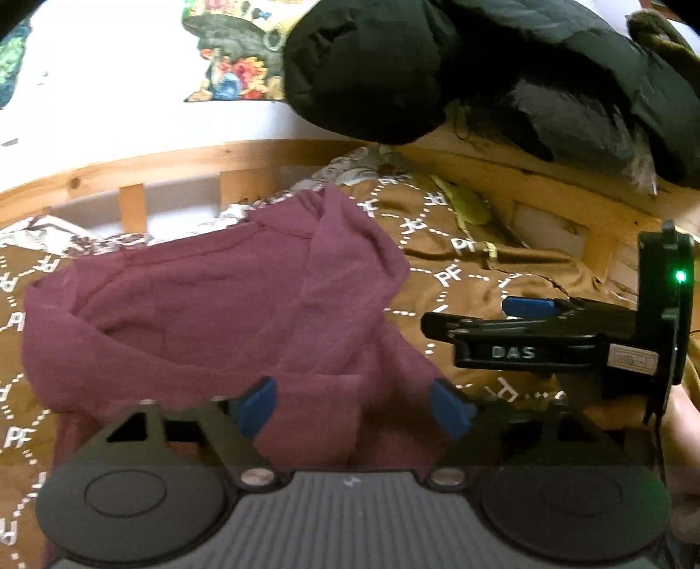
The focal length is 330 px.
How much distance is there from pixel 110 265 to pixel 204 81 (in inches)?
15.47

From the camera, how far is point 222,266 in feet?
1.126

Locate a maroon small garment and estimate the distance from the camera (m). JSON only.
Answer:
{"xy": [210, 306], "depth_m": 0.313}

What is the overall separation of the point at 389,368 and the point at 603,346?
0.173m

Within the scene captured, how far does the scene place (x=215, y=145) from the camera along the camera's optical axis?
0.474 meters

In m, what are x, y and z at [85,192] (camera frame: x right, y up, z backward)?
(-0.442, 0.183, -0.371)

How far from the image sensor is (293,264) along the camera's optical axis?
366 mm

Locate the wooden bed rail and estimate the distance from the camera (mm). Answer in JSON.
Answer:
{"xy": [130, 171], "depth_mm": 408}

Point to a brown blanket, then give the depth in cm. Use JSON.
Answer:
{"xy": [473, 262], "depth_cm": 37.6}

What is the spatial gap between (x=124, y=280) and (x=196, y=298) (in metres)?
0.096

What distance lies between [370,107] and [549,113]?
236mm

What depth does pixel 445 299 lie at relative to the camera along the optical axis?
33.0 cm

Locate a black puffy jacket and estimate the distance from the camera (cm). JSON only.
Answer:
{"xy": [393, 65], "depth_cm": 31.1}

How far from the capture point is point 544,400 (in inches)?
8.77

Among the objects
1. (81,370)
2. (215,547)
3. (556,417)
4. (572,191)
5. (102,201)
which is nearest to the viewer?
(215,547)

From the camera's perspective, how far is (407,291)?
350mm

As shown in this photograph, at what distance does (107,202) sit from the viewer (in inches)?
16.43

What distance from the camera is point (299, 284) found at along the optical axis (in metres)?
0.354

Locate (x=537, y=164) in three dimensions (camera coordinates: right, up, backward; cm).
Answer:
(28.3, 21.5, -40.6)

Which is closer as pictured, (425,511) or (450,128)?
(425,511)

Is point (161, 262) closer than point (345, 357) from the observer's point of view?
No
